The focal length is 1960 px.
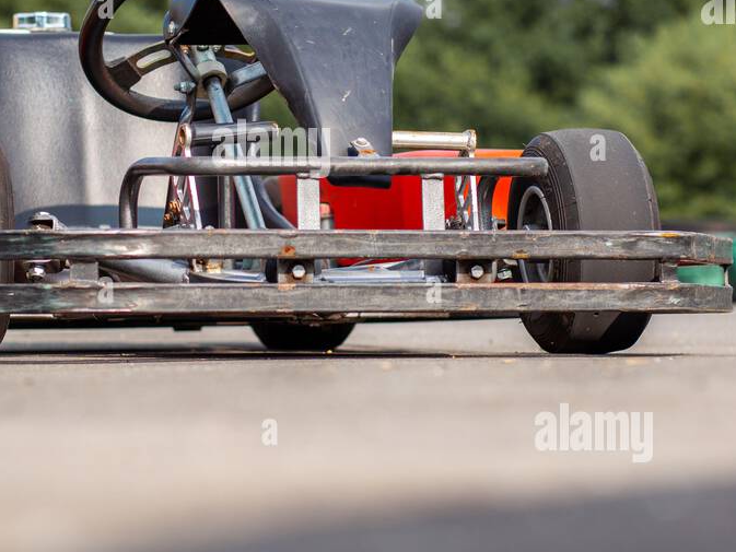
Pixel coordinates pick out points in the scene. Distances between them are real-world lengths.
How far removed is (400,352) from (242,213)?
1.48 m

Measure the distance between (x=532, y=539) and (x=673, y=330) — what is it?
25.9ft

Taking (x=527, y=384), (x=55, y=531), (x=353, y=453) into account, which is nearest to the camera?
(x=55, y=531)

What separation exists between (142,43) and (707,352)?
9.33 ft

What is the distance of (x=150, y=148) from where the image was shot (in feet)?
29.0

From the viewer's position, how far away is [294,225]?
28.5ft

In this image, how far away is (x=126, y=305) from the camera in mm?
6590

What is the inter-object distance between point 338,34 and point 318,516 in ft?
13.2

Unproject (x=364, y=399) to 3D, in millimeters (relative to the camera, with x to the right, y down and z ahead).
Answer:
(-10, 353, 5630)

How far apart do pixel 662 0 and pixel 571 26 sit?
541 cm

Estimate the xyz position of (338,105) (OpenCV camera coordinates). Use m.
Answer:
(-0.11, -0.63, 7.19)

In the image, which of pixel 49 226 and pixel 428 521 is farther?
pixel 49 226

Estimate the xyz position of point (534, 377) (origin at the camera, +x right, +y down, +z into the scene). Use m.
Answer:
(0.54, 0.33, 6.42)

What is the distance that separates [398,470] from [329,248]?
2648mm

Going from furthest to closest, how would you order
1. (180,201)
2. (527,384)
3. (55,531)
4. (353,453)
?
1. (180,201)
2. (527,384)
3. (353,453)
4. (55,531)

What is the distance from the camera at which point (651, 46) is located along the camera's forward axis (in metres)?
52.3

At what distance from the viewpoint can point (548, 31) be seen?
62323 mm

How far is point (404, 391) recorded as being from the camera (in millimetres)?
5929

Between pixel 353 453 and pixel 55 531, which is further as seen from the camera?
pixel 353 453

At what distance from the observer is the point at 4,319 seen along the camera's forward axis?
7.23 m

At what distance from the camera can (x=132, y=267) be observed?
7481 millimetres

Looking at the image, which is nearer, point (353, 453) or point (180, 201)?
point (353, 453)

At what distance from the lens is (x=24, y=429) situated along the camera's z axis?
15.6 feet
